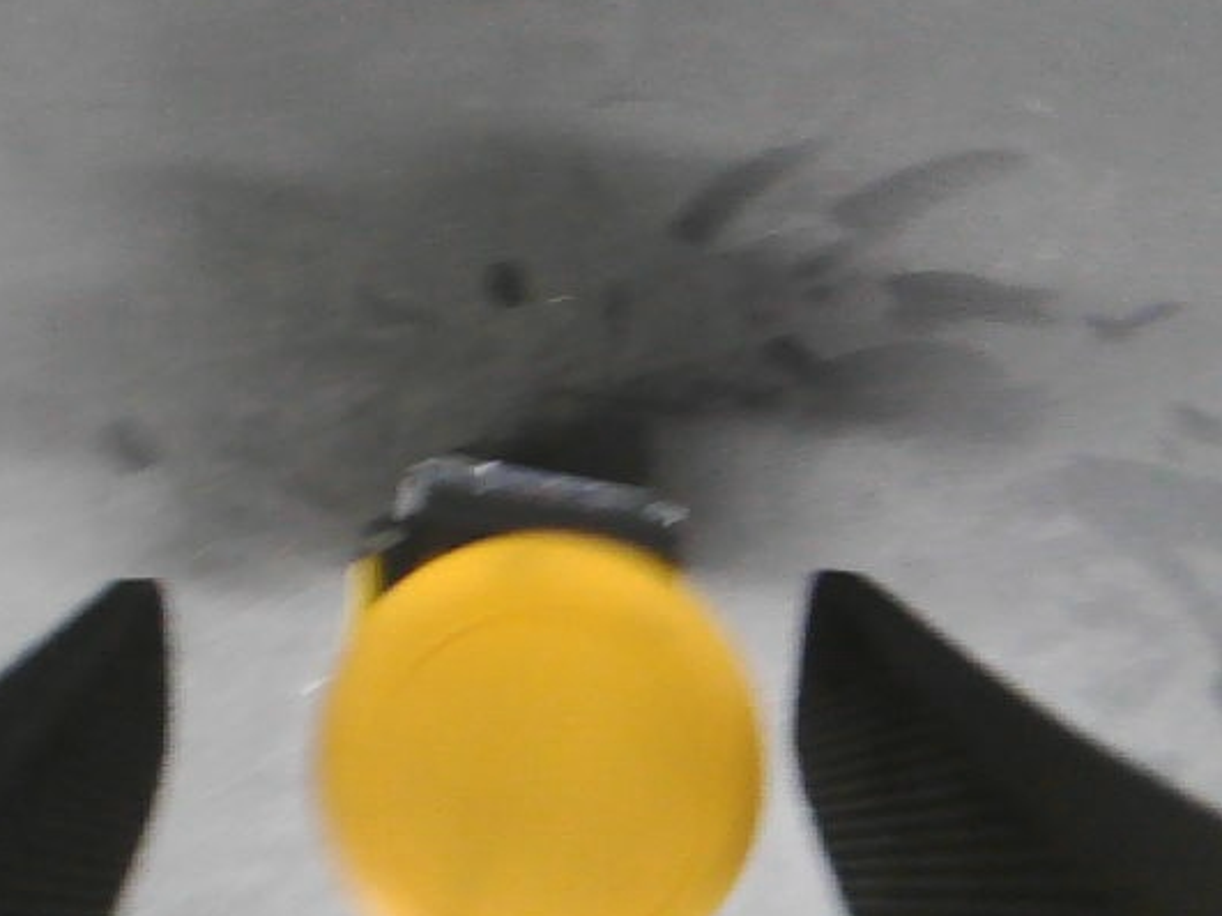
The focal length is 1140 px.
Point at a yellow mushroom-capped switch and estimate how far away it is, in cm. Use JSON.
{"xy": [541, 779], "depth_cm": 9.8}
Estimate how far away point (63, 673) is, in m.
0.095
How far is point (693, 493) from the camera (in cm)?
17.2
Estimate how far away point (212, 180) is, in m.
0.171
